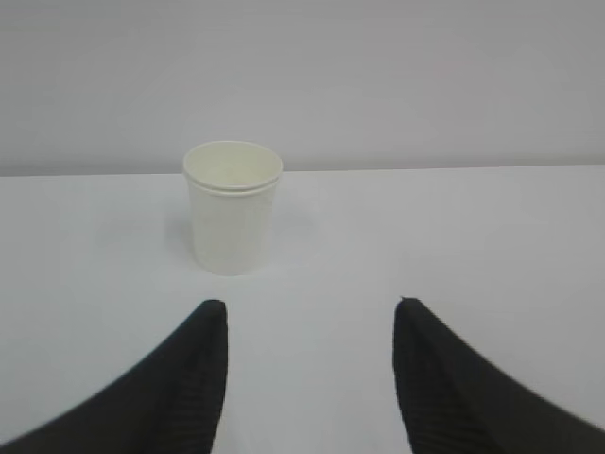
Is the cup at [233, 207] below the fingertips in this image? No.
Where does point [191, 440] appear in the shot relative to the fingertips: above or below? Below.
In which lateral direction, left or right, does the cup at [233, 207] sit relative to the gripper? Left.
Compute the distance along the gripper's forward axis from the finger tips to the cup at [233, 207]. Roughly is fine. 19 centimeters.
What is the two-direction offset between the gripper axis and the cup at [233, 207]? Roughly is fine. 5 centimeters left, 4 centimeters down.
